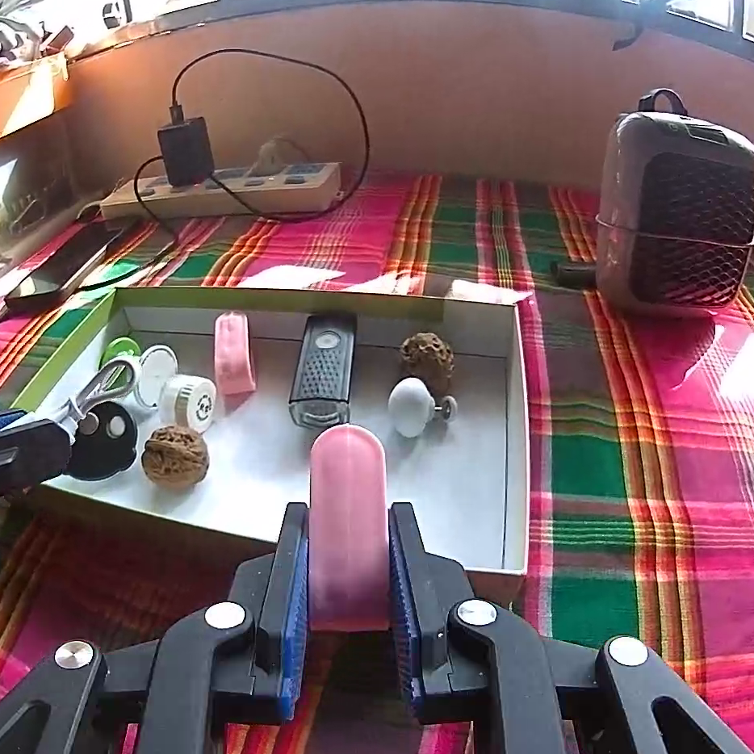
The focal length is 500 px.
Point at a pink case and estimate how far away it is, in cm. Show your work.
Location: (348, 462)
Edges: (308, 528), (387, 528)
Apparent size = 387 - 308 = 79 px
Real size ≈ 1.7 cm
Distance = focal length × real size / apparent size = 500 × 1.7 / 79 = 10.8 cm
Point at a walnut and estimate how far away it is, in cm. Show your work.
Location: (173, 458)
Edges: (166, 486), (186, 427)
Apparent size = √((186 - 166)² + (486 - 427)²) = 62 px
Real size ≈ 2.7 cm
Distance = focal length × real size / apparent size = 500 × 2.7 / 62 = 21.8 cm
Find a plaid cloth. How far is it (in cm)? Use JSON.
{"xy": [716, 524], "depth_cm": 17.2}
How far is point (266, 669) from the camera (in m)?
0.069
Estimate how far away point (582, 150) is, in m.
0.430
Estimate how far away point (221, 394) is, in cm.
25.8
